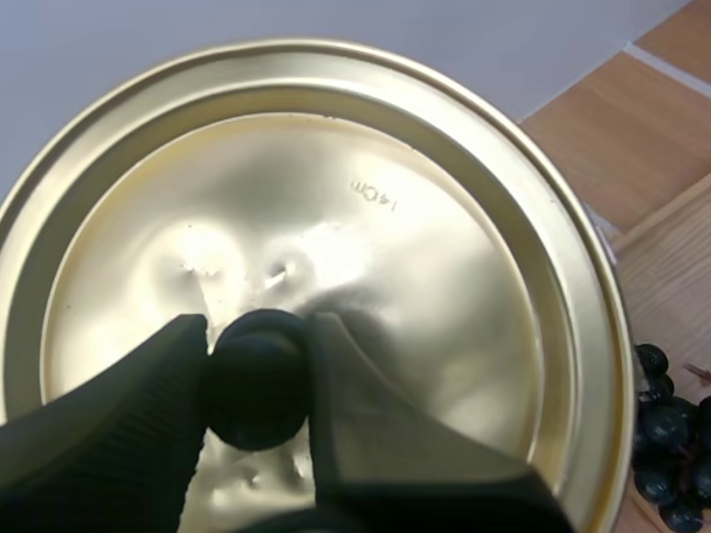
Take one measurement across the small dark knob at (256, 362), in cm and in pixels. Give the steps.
Actual span ≈ 3.1 cm
Edges: (256, 311), (256, 451)
Span in the image = 451 − 311 = 140 px
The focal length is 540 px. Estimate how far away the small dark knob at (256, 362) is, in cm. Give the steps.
Depth = focal length × actual span / span in the image = 540 × 3.1 / 140 = 12.0 cm
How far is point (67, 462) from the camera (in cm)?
6.1
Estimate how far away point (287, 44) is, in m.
0.141
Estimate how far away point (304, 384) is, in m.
0.113
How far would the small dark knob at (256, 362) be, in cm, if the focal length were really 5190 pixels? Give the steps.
Depth = focal length × actual span / span in the image = 5190 × 3.1 / 140 = 114.9 cm
